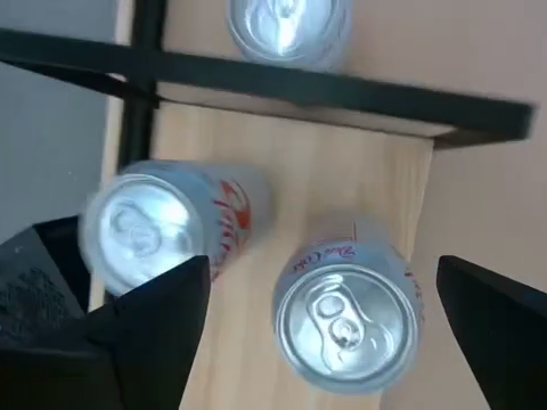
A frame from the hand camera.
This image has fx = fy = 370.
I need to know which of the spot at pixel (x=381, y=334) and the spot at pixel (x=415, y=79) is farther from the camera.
The spot at pixel (x=415, y=79)

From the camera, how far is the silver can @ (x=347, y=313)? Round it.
0.14m

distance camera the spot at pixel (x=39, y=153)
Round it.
1.29m

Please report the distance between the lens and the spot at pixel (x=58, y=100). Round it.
1.25m

